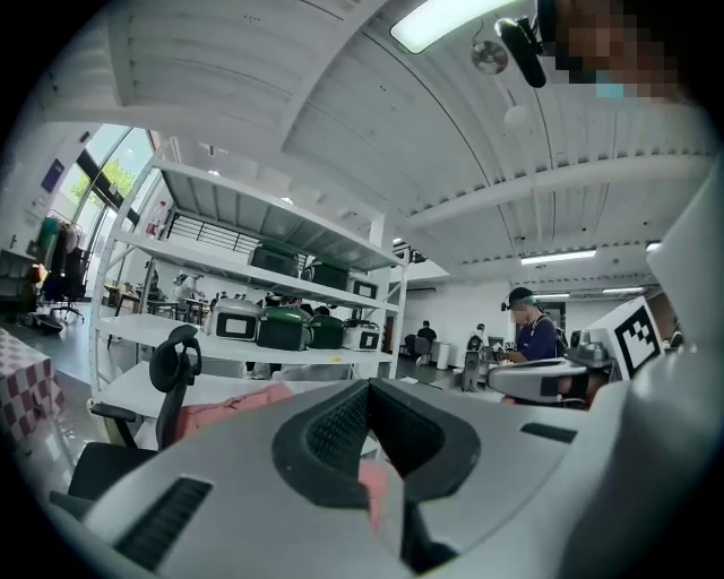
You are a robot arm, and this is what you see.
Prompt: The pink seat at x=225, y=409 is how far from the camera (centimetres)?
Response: 48.0 cm

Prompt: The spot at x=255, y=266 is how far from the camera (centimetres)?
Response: 91.5 cm

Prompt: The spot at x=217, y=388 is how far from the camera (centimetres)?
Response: 82.8 cm

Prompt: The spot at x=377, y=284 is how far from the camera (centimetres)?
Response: 149.7 cm

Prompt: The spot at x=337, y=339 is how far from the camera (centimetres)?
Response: 127.1 cm

